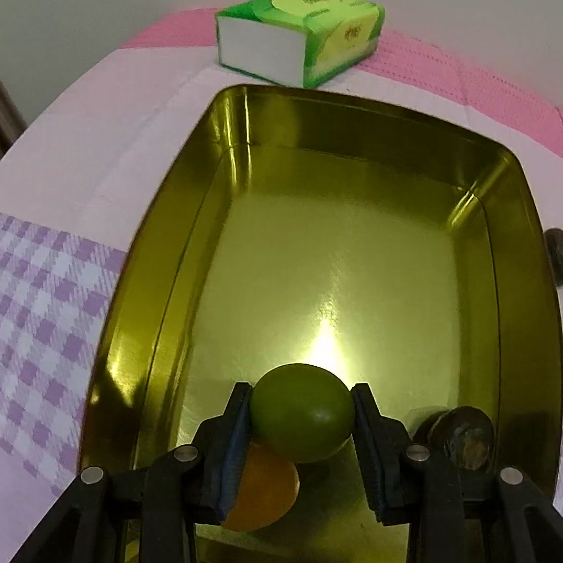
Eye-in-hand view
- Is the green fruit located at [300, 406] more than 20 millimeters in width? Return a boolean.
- true
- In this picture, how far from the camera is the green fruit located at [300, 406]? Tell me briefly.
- Roughly 97 millimeters from the viewpoint.
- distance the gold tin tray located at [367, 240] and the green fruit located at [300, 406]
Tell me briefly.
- ~104 millimeters
